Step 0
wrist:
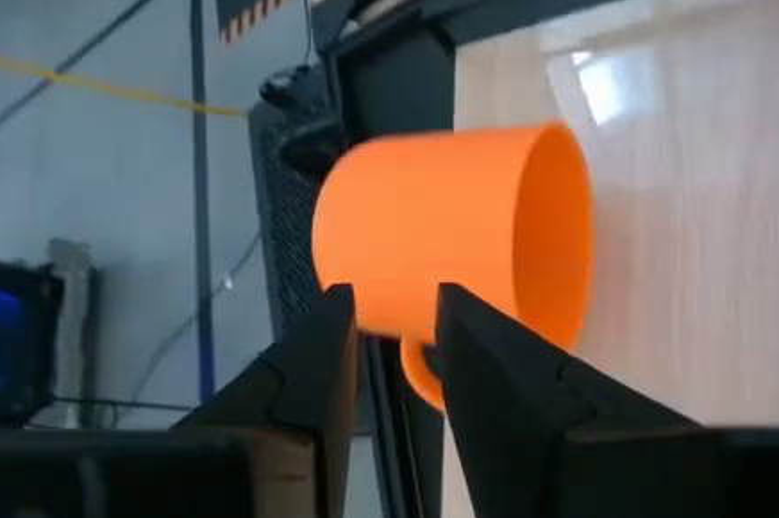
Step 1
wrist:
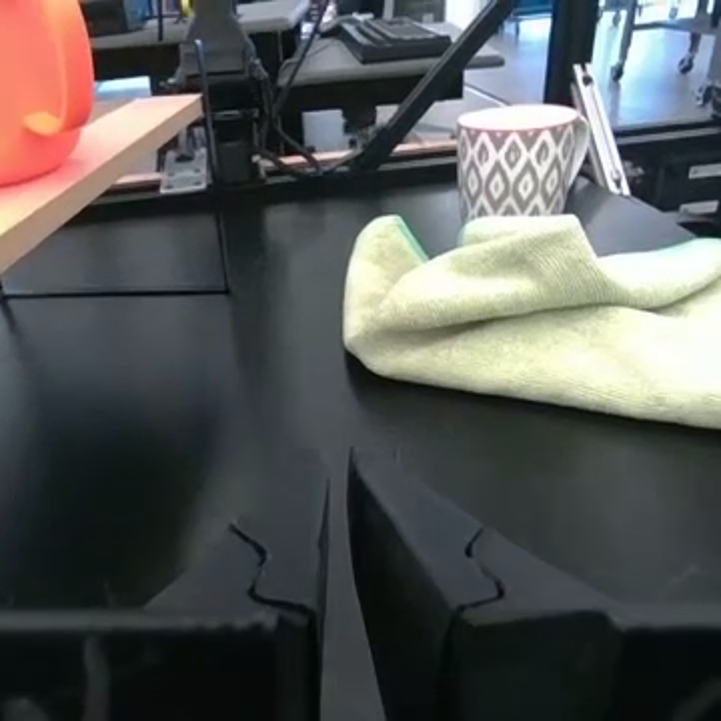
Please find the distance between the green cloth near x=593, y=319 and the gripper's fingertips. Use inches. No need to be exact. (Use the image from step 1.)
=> The green cloth near x=593, y=319 is located 12 inches from the end effector's fingertips.
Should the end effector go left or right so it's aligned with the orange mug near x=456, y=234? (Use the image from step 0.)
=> The orange mug near x=456, y=234 lies to the gripper's right.
